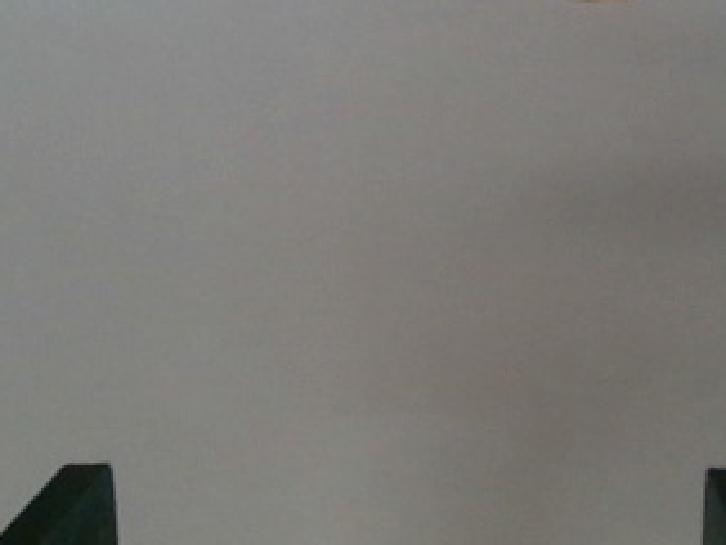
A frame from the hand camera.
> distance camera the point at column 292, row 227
About 0.65 meters
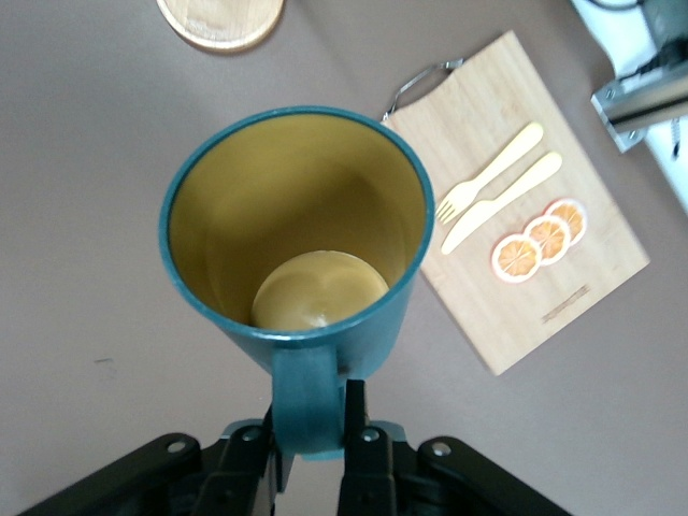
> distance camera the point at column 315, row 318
About 0.20 meters
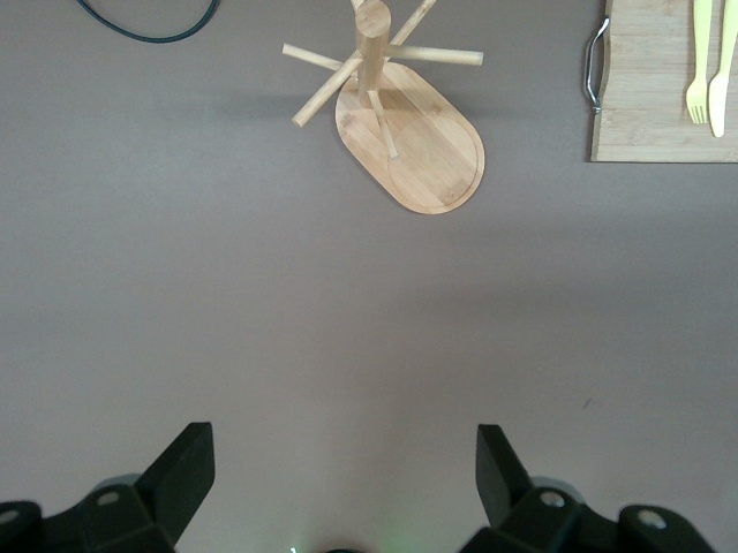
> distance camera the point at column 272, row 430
About 0.67 meters
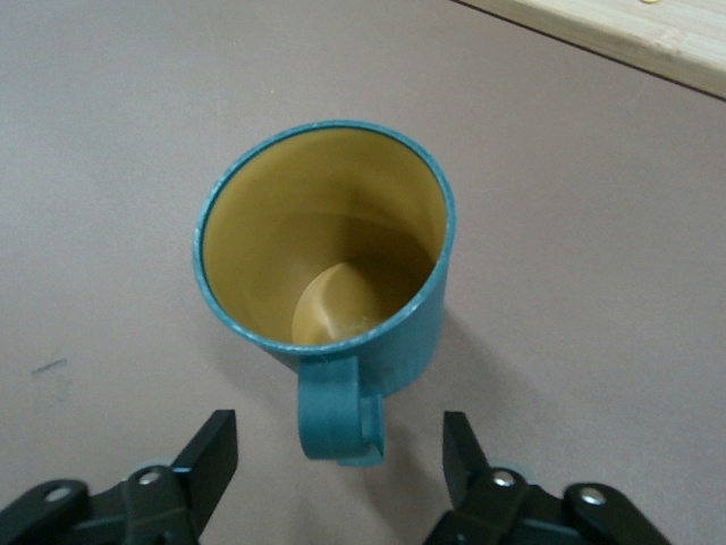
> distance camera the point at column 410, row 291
About 0.22 meters
